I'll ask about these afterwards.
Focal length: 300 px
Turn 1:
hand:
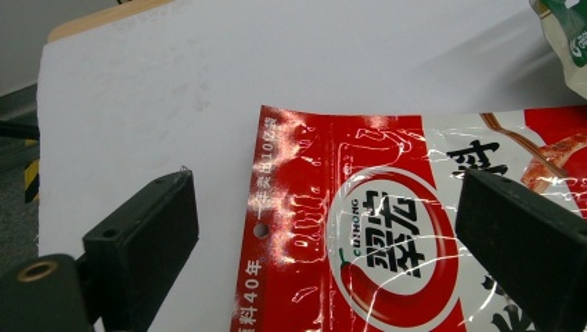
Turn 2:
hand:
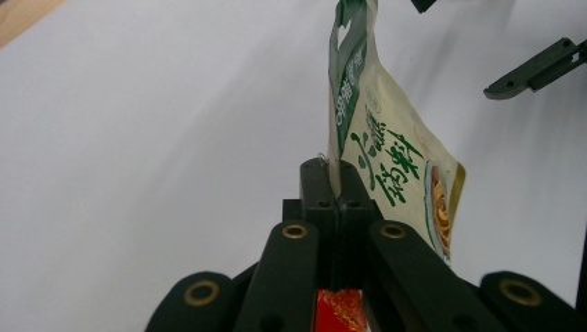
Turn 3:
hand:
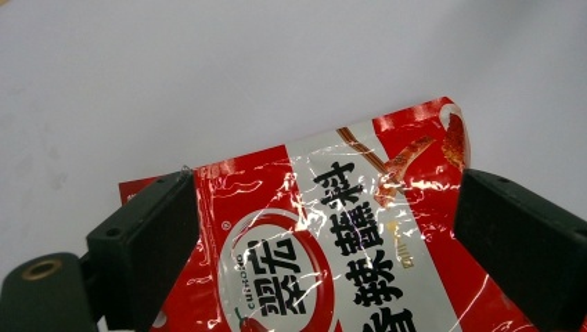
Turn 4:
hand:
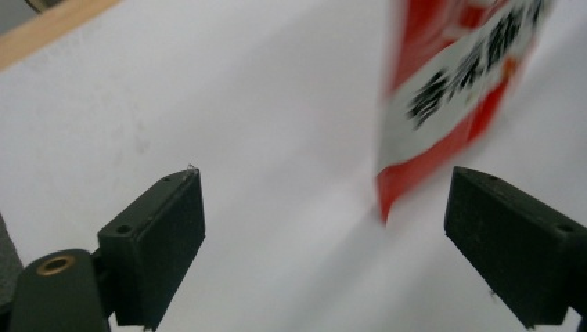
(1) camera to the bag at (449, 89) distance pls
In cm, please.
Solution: 15.2 centimeters
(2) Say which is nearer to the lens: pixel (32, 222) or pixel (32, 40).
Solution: Pixel (32, 222)
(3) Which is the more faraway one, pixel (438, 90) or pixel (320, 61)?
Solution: Pixel (320, 61)
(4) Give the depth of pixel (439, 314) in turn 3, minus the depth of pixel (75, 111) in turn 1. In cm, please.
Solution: -8.8 centimeters
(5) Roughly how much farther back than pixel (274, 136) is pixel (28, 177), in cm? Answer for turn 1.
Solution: 91.0 centimeters
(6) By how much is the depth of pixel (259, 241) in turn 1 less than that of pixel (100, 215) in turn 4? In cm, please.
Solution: 8.6 centimeters
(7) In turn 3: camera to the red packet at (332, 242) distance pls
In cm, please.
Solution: 17.4 centimeters
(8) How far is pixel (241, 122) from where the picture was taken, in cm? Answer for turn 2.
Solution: 24.5 centimeters
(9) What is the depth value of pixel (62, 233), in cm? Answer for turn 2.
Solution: 20.6 centimeters
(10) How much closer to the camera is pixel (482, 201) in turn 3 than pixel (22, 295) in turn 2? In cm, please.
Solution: 10.7 centimeters
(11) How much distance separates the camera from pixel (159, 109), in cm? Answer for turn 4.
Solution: 27.2 centimeters
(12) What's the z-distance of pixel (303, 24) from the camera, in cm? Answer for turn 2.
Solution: 29.3 centimeters
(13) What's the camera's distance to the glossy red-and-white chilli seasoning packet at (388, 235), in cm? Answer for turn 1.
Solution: 15.1 centimeters
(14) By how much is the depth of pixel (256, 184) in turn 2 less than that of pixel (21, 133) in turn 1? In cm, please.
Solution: 77.0 centimeters
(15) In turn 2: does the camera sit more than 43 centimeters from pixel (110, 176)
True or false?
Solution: False
